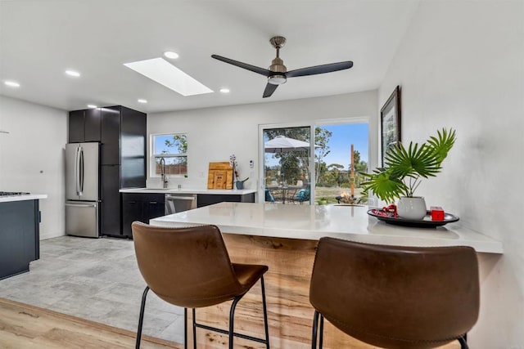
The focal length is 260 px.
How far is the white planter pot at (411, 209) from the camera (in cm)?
115.6
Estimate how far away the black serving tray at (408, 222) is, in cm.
114.6
